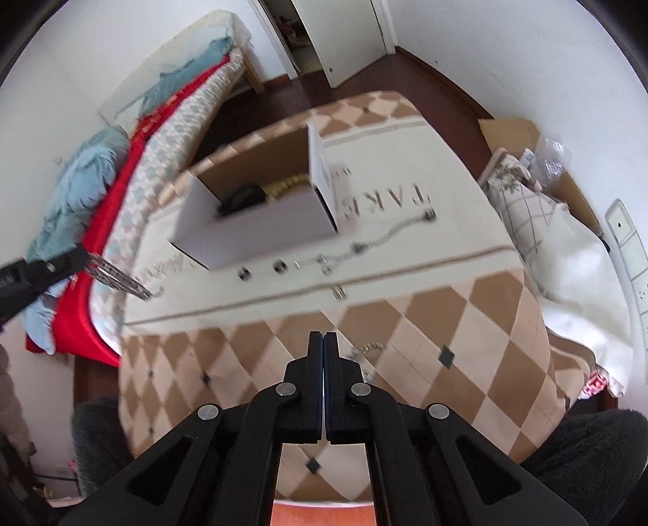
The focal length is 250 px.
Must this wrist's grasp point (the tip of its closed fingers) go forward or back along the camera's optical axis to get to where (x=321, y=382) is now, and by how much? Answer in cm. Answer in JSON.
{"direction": "back", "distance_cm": 4.6}

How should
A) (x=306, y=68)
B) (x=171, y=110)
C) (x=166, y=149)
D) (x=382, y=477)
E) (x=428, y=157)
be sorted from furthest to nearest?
(x=306, y=68) > (x=171, y=110) > (x=166, y=149) > (x=428, y=157) > (x=382, y=477)

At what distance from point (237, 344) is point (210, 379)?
0.180 feet

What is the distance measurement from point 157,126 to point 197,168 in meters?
0.608

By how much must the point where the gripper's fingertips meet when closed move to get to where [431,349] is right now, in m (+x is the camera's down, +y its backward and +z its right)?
(0.025, -0.058, 0.089)

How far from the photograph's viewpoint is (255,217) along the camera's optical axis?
22.6 centimetres

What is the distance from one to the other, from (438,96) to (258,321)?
145.1 cm

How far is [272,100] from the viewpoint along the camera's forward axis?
153.2 centimetres

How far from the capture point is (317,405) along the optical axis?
7.3 centimetres

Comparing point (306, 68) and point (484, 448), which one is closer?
point (484, 448)

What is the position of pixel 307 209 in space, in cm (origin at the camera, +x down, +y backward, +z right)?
(-6.0, -22.4, -1.3)

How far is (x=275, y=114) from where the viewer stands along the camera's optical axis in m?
1.390

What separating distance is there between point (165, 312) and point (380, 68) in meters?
1.963

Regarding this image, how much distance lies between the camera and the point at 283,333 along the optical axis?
236mm

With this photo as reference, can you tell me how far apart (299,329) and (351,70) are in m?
1.835

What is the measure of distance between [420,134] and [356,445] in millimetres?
376

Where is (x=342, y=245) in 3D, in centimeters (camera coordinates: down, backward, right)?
(-3.1, -25.6, 2.1)

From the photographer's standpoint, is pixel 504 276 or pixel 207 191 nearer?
pixel 504 276

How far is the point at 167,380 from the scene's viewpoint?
257 mm

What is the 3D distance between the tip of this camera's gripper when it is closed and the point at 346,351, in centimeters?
8.9

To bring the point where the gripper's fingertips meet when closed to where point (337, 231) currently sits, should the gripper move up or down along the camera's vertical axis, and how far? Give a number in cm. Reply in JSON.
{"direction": "up", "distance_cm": 8.3}

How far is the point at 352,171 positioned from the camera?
29.6cm

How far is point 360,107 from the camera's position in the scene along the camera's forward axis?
36.0cm

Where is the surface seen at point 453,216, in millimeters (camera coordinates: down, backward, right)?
(-61, -228, 136)

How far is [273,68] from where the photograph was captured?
1.543 metres

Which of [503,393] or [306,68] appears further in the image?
[306,68]

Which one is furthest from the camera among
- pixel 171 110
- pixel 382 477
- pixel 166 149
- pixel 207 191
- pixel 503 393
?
pixel 171 110
